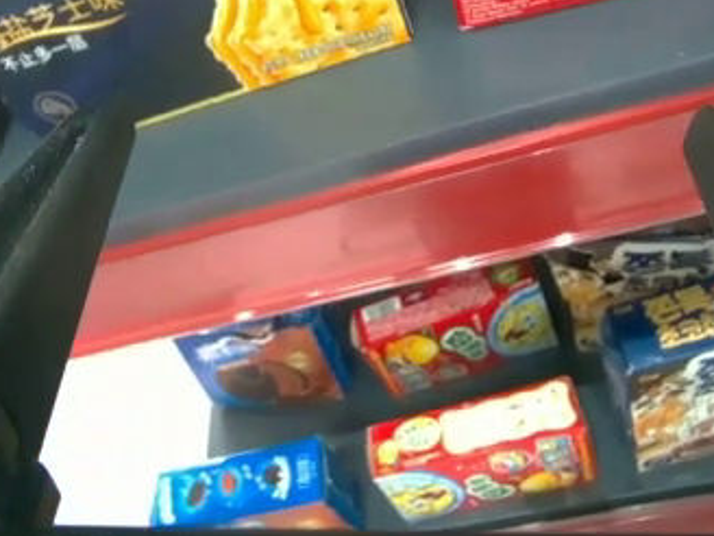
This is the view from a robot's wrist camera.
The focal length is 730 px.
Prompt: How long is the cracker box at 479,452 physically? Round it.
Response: ~15 centimetres

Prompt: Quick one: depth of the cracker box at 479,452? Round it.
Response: ~49 centimetres

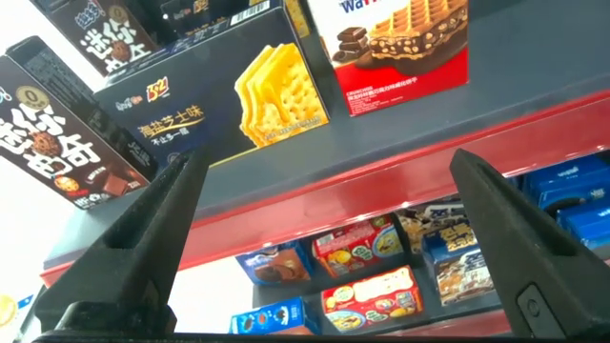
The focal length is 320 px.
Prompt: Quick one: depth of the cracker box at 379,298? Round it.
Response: ~49 centimetres

